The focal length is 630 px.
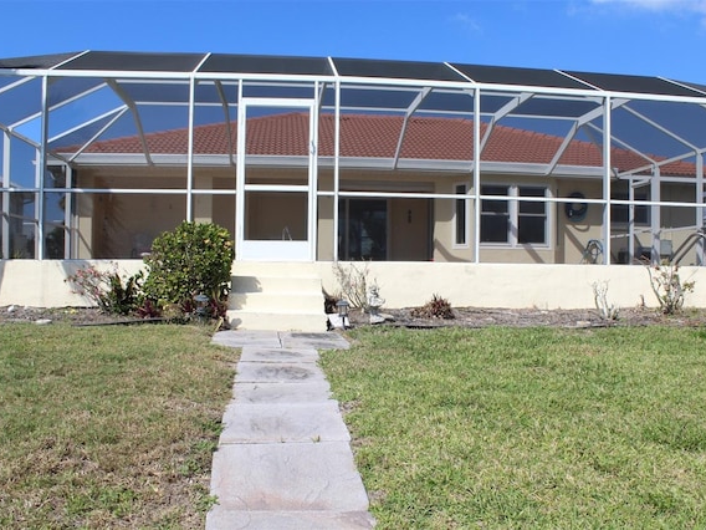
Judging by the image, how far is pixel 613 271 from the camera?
10114 mm

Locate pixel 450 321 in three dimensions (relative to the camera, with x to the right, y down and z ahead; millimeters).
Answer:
(1355, 785, 8669)

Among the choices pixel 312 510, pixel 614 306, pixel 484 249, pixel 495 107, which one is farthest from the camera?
pixel 484 249

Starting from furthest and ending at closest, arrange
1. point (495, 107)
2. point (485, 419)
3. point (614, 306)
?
point (495, 107), point (614, 306), point (485, 419)

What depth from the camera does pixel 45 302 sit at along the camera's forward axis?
9346mm

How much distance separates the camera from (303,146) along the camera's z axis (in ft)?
35.3

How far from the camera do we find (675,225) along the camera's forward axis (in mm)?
15917

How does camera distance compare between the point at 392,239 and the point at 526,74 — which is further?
the point at 392,239

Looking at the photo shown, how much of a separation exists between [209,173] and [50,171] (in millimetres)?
3733

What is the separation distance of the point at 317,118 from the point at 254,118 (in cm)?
107

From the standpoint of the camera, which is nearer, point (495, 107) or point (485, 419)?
point (485, 419)

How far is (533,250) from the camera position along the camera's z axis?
1563 cm

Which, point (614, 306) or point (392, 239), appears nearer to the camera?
point (614, 306)

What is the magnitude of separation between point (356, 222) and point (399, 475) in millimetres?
13893

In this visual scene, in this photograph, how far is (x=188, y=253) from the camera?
8171 millimetres

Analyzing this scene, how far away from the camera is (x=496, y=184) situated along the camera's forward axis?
15826mm

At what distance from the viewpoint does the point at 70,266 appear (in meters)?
9.38

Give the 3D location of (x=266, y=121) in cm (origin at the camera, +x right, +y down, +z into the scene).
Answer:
(-145, -241, 1051)

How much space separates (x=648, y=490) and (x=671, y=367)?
302 centimetres

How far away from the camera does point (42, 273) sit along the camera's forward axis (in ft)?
30.7

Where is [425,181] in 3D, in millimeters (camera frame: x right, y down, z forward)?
(1893, -2183, 16256)

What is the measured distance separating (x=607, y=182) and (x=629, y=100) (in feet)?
4.85

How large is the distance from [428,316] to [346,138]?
6626 mm
